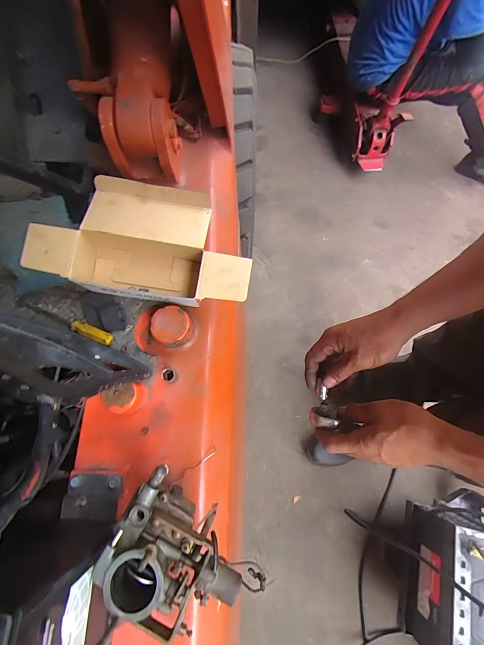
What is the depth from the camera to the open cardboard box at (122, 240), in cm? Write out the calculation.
Edges: (27, 228), (251, 268)
Real size parallel to the image plane ≈ 33.7 cm
Size in the image = √((251 - 27)² + (268 - 228)²) = 228 px
Focal length ≈ 290 px
Depth = focal length × real size / size in the image = 290 × 33.7 / 228 = 42.9 cm
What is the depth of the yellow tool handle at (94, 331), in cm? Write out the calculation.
Edges: (70, 323), (112, 341)
Real size parallel to the image plane ≈ 6.9 cm
Size in the image = √((112 - 70)² + (341 - 323)²) = 46 px
Depth = focal length × real size / size in the image = 290 × 6.9 / 46 = 43.5 cm
